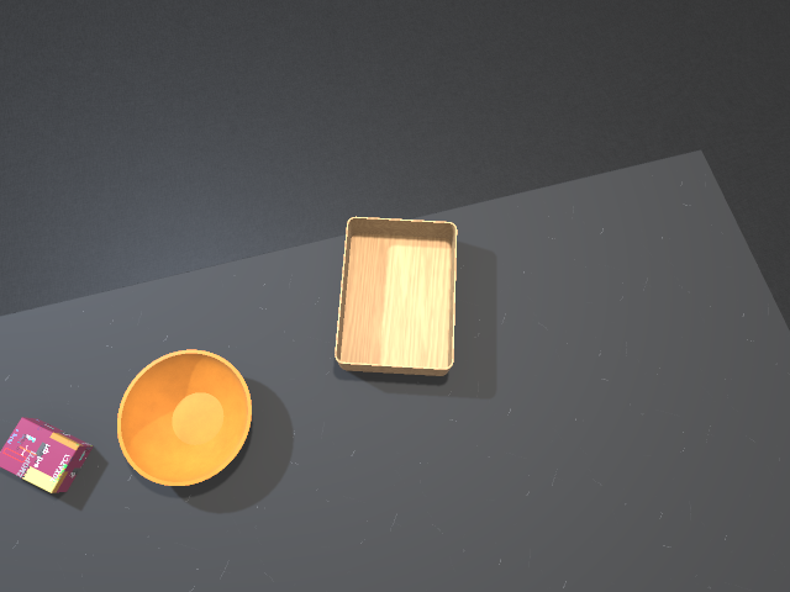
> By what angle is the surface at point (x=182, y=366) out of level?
around 49°
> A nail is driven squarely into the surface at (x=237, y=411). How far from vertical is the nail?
around 44°
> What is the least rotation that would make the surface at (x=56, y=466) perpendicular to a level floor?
around 89°
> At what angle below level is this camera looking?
around 73°
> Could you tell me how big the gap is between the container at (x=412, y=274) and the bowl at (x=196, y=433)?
around 12.0 cm
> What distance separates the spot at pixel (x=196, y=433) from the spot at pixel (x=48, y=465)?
around 18.1 cm
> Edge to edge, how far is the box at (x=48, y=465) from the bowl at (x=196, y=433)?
around 5.9 cm
